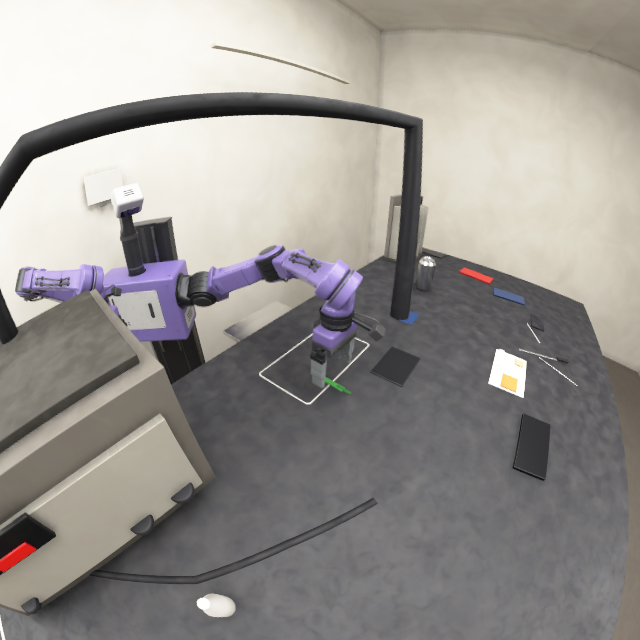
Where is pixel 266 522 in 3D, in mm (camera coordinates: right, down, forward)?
(-87, 331, 387)

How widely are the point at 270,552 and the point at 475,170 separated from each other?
2.937 meters

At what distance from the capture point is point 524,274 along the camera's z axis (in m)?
2.282

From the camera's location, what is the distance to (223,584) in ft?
0.938

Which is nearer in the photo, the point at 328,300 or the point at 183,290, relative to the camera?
the point at 328,300

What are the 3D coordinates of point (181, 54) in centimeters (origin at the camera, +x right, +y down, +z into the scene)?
(-68.6, -131.6, 88.2)

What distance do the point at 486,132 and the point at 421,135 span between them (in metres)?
2.342

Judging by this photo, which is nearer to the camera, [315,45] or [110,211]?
[110,211]

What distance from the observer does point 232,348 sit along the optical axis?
0.773 metres

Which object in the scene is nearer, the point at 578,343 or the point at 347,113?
the point at 347,113

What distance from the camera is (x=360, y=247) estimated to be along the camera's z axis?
309.5 cm

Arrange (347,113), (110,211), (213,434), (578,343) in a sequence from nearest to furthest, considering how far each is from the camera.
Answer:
(347,113)
(213,434)
(578,343)
(110,211)

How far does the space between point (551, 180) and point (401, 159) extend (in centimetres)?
149.4

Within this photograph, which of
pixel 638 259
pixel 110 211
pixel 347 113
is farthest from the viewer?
pixel 638 259

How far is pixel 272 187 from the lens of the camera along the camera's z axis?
1.782m

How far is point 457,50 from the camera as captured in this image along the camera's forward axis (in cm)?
162.1

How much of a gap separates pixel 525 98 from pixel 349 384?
282.3cm

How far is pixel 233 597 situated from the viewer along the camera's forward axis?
270 mm

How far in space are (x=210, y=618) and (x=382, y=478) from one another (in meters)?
0.382

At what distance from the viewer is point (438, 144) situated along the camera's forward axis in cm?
224.8

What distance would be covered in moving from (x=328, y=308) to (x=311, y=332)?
1.039ft

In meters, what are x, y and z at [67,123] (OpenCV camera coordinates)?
(-0.332, -0.258, 0.211)

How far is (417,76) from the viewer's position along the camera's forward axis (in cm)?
198.8
